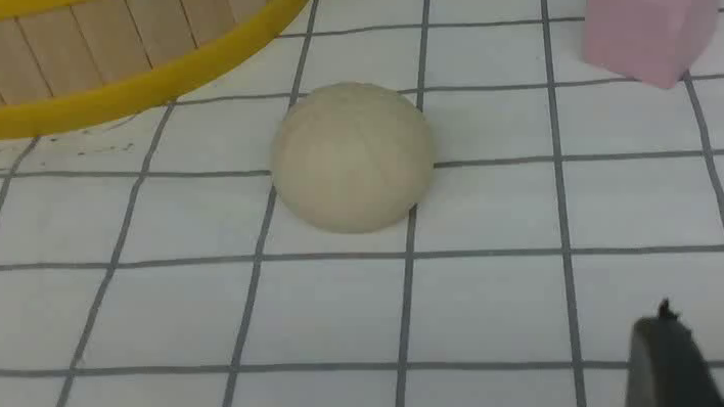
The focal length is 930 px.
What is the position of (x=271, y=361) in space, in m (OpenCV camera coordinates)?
(-0.025, 0.045, 0.266)

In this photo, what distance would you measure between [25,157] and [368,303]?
0.525 feet

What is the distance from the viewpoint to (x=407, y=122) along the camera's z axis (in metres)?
0.288

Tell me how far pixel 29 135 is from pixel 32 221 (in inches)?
1.77

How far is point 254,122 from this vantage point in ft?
1.116

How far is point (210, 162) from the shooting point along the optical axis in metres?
0.330

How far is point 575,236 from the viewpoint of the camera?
0.884 ft

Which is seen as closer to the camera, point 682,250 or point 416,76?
point 682,250

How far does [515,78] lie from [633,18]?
45 millimetres

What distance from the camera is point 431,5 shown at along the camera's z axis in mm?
373

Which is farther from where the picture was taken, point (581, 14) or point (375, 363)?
point (581, 14)

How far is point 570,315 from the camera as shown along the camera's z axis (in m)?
0.252

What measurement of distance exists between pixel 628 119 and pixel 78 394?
0.191 m

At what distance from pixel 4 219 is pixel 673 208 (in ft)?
0.744

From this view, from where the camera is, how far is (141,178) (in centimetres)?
33.3

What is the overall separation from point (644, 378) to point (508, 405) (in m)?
0.148

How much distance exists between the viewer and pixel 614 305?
251 mm

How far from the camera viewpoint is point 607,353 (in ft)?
0.792

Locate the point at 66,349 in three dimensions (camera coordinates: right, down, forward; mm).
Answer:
(-89, 44, 286)

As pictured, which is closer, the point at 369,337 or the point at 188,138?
the point at 369,337

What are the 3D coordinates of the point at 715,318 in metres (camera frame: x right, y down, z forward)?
(0.093, 0.030, 0.242)
